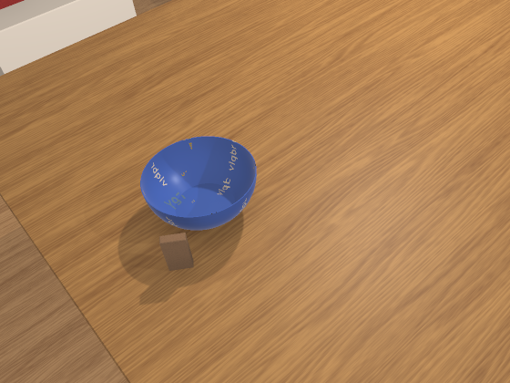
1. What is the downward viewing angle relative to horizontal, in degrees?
45 deg
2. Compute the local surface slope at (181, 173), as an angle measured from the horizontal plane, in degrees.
50 deg
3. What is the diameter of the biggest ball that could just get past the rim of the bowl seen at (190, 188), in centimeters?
16 centimeters
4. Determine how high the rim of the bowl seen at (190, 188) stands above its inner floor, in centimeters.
6 centimeters
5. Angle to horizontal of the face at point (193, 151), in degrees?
71 deg
